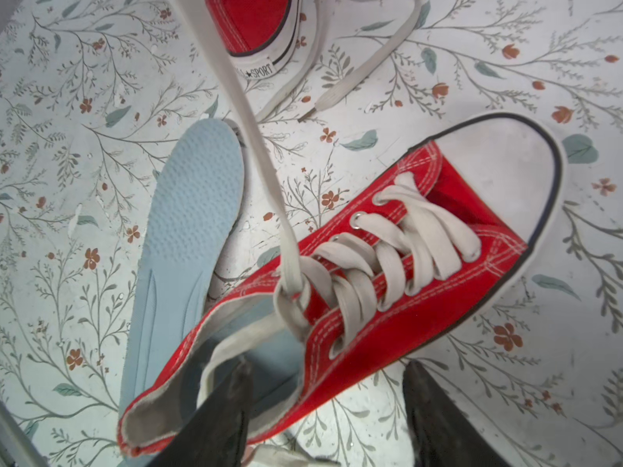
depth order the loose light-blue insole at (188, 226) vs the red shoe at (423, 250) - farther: The loose light-blue insole
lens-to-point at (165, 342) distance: 19.7 cm
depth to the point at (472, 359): 14.7 cm
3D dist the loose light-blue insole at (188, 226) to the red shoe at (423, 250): 17.8 cm
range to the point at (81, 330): 23.4 cm
